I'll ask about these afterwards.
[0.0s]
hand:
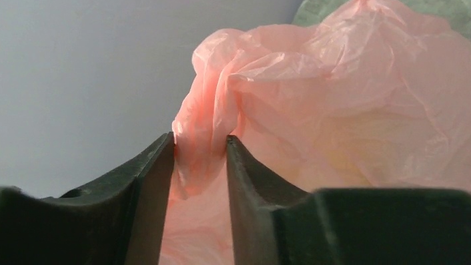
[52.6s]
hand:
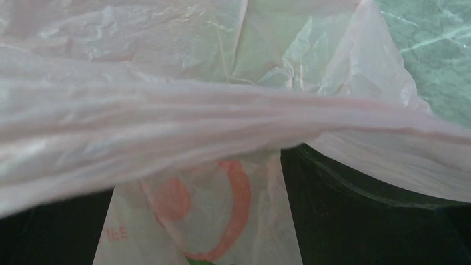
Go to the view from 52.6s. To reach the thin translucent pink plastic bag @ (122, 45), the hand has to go left.
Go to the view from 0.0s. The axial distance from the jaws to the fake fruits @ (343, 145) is 1.3 cm.
